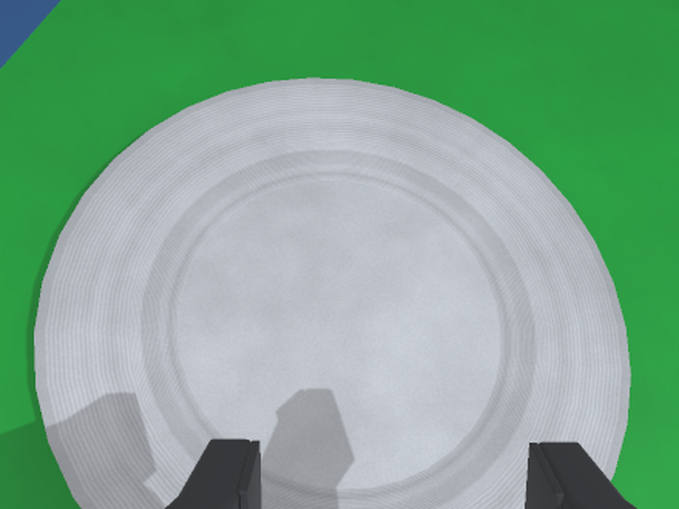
The depth of the plate at (x=332, y=335) is 10 inches.
From the lens, point (x=264, y=434) is about 9 inches away.
The depth of point (x=235, y=0) is 13 inches.
Of point (x=648, y=42) and point (x=192, y=249), the camera is farther from point (x=648, y=42).
The straight-line distance between point (x=485, y=11) and the plate at (x=332, y=335) is 8 inches.
